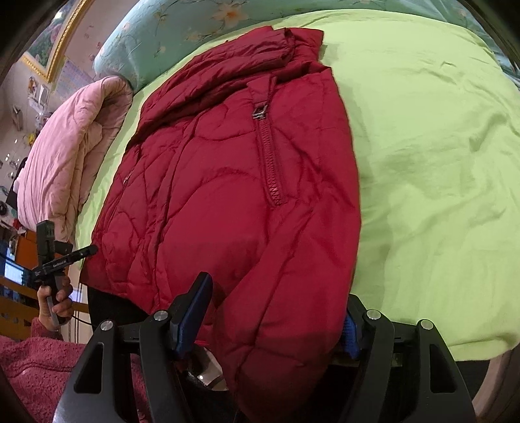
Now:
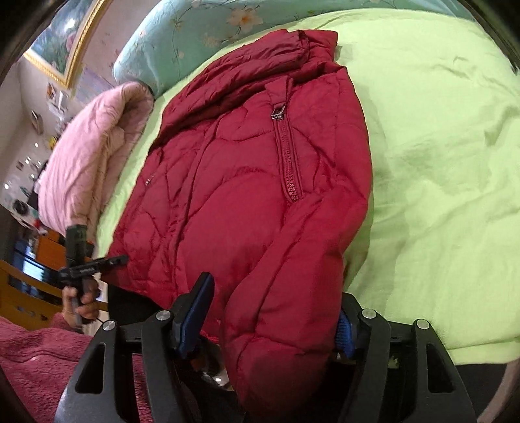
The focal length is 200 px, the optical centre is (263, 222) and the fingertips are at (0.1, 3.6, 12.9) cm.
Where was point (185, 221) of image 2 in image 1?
[164, 223]
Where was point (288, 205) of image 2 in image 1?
[271, 209]
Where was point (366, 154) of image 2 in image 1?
[351, 159]
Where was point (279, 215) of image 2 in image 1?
[263, 220]
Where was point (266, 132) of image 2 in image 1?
[246, 132]
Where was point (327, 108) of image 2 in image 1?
[311, 110]
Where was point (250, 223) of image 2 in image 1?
[232, 228]
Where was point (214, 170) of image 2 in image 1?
[193, 169]
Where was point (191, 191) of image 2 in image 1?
[169, 191]
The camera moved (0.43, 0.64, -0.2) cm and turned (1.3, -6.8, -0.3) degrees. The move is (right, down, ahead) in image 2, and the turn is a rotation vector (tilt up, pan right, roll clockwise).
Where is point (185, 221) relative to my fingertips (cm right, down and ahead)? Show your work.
Match in image 1: (164, 223)
Lens distortion: small
With the camera's turn undone = (164, 223) rotated by (-1.3, 6.8, 0.3) degrees = (192, 227)
Disparity in x = 192 − 185 = 7 px, too small to triangulate
Depth by eye ≈ 24.1 cm
Right of the camera ≈ -10.0 cm
Down from the camera ≈ -0.1 cm
From the fingertips = (right, down, depth) − fingertips = (-10.0, -0.1, 24.1) − (0.1, 3.6, 12.9) = (-10.1, -3.7, 11.2) cm
Would the fingertips close on that exact spot? no
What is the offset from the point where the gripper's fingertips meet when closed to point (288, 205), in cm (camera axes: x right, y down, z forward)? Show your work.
Match in image 1: (271, 209)
Lens distortion: small
With the camera's turn undone = (271, 209) rotated by (-1.3, 6.8, 0.3) degrees = (295, 214)
Disparity in y = 214 − 205 = 9 px, too small to triangulate
Depth by eye ≈ 14.0 cm
Right of the camera = (x − centre x) × depth ÷ focal length = (288 − 263) × 14.0 ÷ 200 = 1.8 cm
Down from the camera = (y − centre y) × depth ÷ focal length = (205 − 222) × 14.0 ÷ 200 = -1.2 cm
From the fingertips = (right, down, depth) − fingertips = (1.8, -1.2, 14.0) − (0.1, 3.6, 12.9) = (1.7, -4.8, 1.1) cm
Would the fingertips close on that exact spot? no
